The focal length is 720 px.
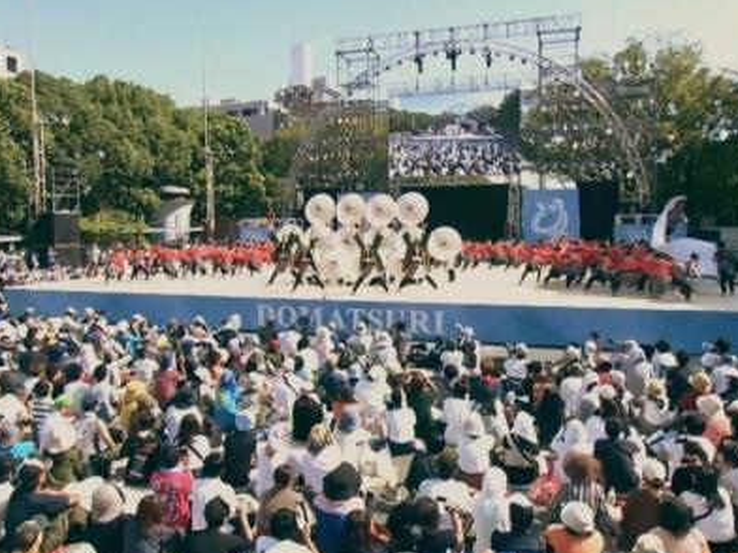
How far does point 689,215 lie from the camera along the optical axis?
4254 centimetres

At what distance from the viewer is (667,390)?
772 centimetres

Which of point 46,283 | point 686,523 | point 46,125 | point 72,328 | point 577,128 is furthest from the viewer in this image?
point 46,125

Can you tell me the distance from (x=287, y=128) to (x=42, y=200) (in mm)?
32366

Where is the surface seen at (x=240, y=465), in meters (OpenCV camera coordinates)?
(-1.03, 1.51, 5.77)

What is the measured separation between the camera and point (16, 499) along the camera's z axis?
175 inches

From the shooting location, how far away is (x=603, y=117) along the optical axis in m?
29.3

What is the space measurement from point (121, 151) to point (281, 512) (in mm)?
42554

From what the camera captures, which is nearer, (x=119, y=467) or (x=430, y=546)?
(x=430, y=546)

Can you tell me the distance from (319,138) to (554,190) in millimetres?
12035

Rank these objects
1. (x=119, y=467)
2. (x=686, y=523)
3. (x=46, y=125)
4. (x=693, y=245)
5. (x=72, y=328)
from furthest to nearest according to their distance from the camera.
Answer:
1. (x=46, y=125)
2. (x=693, y=245)
3. (x=72, y=328)
4. (x=119, y=467)
5. (x=686, y=523)

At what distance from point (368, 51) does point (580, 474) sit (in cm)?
2816

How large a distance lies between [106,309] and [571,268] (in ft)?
37.2

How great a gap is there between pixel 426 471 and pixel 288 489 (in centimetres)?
112

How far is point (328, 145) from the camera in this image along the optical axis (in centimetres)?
3271

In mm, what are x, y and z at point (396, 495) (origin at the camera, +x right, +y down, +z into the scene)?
(235, 1898, 6261)

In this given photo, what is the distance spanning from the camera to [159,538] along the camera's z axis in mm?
4052

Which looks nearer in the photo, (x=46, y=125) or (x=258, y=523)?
(x=258, y=523)

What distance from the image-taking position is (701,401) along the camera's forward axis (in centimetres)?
612

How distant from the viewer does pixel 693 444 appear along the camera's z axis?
5130 mm

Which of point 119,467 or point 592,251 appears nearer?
point 119,467

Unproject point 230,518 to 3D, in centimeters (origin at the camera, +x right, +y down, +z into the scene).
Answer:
(-88, 154, 460)

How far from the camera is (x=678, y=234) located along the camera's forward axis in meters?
24.7
